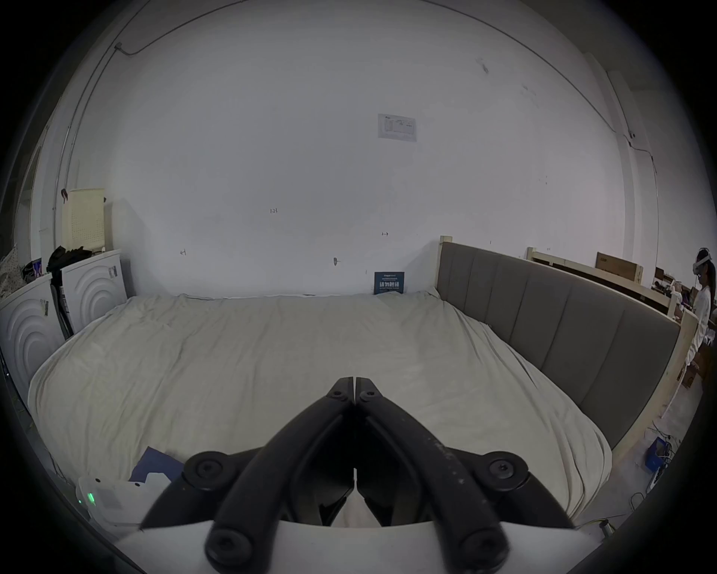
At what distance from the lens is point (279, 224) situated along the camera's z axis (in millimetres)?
1075

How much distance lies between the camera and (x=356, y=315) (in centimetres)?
88.1

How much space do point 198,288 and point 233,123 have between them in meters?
1.044

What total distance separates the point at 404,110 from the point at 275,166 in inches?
32.17

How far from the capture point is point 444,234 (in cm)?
119.2

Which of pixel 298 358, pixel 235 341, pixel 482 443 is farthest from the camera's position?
pixel 235 341

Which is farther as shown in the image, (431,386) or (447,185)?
(447,185)

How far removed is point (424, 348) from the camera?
24.51 inches

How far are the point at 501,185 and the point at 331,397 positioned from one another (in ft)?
5.299

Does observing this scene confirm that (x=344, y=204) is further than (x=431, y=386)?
Yes

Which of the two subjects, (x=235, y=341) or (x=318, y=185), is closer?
(x=235, y=341)

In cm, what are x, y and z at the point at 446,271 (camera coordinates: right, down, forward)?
(45.5, -8.5, 104.8)

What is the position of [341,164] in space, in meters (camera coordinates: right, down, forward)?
(-0.094, -0.664, 1.018)

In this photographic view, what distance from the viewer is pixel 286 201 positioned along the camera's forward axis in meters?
1.043

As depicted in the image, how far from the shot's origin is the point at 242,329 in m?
0.715

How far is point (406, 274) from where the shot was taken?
48.60 inches

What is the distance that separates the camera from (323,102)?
0.887m

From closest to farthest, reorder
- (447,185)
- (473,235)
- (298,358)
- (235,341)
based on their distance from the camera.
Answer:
(298,358)
(235,341)
(447,185)
(473,235)

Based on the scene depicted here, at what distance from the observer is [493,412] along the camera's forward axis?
1.181 ft

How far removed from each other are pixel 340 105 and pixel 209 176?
858 mm

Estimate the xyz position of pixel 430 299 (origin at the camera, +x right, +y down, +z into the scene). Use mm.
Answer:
(370, 61, 1064)

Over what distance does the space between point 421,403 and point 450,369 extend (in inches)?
6.00

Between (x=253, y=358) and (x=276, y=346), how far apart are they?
0.294 ft
